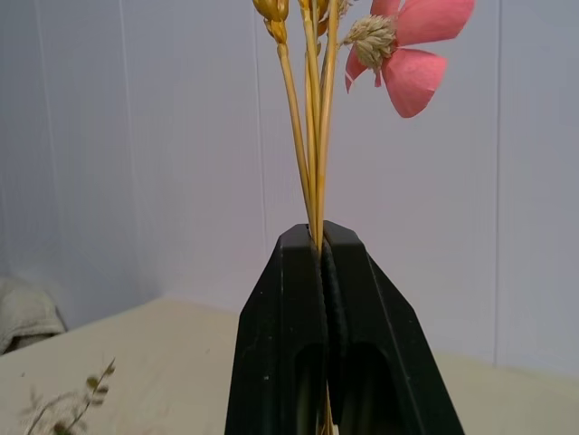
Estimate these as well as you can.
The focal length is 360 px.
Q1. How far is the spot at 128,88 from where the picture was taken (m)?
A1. 0.842

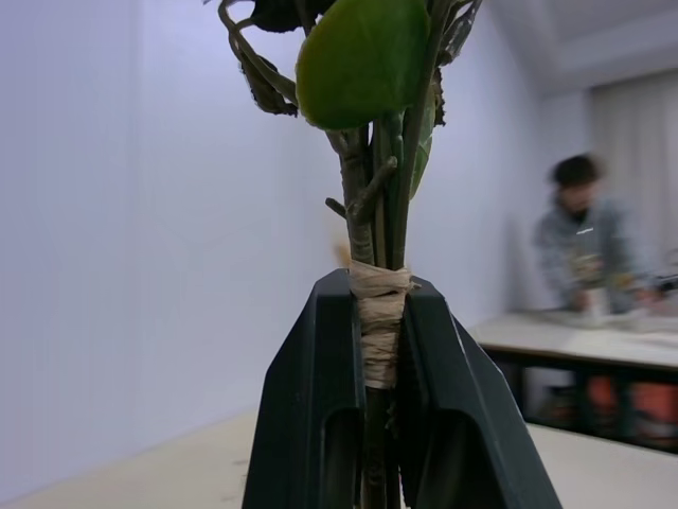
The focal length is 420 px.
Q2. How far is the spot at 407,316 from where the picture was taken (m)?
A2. 0.072

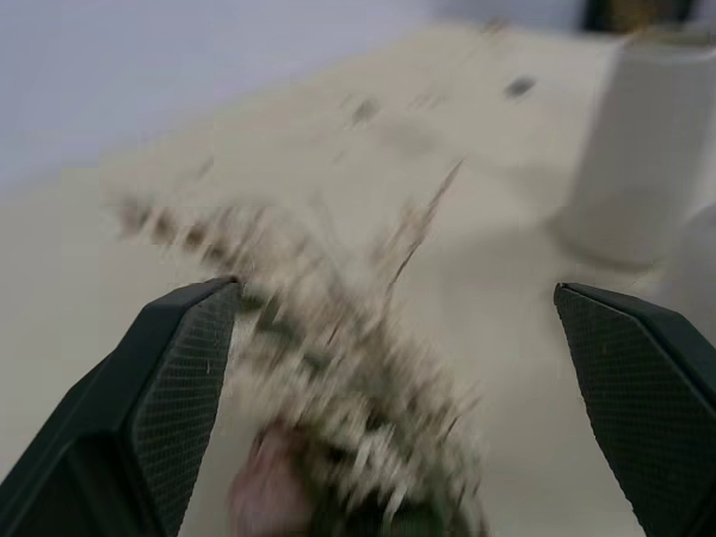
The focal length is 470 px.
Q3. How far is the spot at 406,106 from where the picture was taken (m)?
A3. 0.562

